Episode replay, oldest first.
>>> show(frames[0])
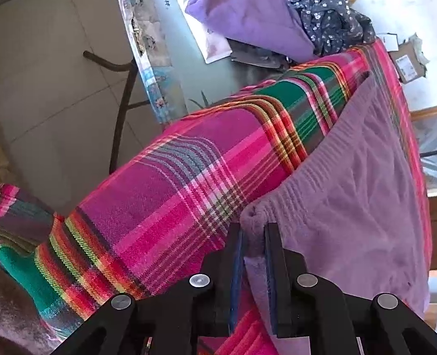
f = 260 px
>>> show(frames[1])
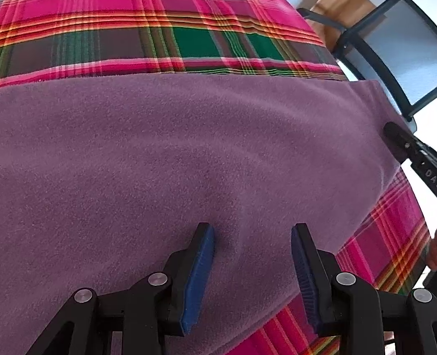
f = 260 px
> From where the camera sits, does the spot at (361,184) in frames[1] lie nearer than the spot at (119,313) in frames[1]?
Nope
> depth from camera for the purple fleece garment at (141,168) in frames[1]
12.6 cm, roughly.
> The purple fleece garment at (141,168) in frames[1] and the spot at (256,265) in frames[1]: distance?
They're about 7.7 cm apart.
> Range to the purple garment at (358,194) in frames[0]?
Around 19.4 cm.
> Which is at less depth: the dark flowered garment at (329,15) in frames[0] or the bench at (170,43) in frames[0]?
Should be the bench.
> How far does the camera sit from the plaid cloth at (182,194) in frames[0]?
About 11.9 cm.
